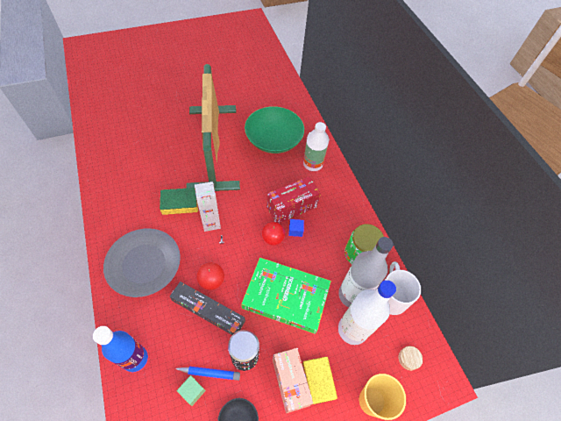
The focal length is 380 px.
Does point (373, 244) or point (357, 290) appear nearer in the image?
point (357, 290)

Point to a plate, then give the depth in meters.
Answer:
(141, 262), 1.028 meters

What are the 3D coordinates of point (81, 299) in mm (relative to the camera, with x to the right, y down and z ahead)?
(-836, 375, 1620)

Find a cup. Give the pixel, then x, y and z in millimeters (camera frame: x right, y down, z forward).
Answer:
(383, 397), at (238, 432, 888)

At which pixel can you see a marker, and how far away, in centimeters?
(210, 373), 88.3 centimeters

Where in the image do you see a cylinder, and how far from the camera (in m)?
[410,358], 0.922 m

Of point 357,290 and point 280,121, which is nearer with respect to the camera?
point 357,290

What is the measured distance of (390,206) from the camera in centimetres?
152.5

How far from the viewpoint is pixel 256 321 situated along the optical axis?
968 mm

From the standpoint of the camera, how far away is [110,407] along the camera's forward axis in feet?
2.793

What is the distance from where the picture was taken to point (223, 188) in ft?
3.798

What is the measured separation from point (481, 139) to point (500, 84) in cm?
187.4

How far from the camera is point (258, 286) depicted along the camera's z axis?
980mm

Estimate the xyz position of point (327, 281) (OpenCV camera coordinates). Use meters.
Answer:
(0.122, 0.183, 0.998)

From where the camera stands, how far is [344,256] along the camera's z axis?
3.527ft

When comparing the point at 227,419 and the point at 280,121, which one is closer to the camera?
the point at 227,419

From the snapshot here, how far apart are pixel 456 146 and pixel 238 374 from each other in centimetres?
83.7

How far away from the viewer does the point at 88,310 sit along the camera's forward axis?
159.6 cm

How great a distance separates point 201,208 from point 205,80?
406 mm

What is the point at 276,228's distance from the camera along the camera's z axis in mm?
1043

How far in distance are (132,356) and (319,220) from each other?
602 mm
